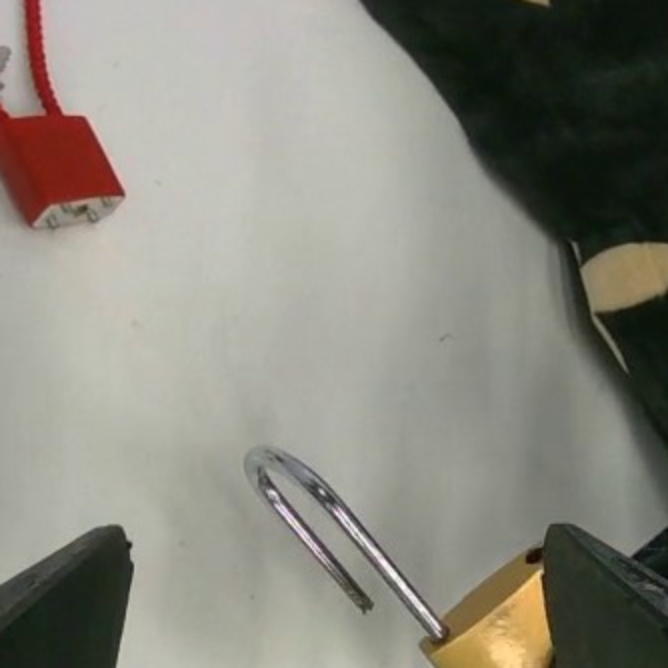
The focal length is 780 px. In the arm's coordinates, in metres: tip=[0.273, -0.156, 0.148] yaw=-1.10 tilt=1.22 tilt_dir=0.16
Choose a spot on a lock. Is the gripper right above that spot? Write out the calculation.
Lock: pixel (491, 645)
Going straight down, the gripper lands at: (63, 576)
Offset right in the picture ≈ 0.103 m
Offset up in the picture ≈ -0.023 m
Picture right, in the arm's axes = (cos(yaw), sin(yaw)) = (cos(-1.10), sin(-1.10)) = (0.454, -0.891)
Picture up, in the arm's axes = (-sin(yaw), cos(yaw)) = (0.891, 0.454)
Move = offset right × picture right + offset up × picture up = 0.103 × (0.454, -0.891) + (-0.023) × (0.891, 0.454) = (0.026, -0.102) m
New position = tip + move = (0.273, -0.156) + (0.026, -0.102) = (0.299, -0.258) m
Length of the move = √(0.026² + (-0.102)²) = 0.105 m
Lined up (within 0.02 m)? 0.105 ≥ 0.02, so no
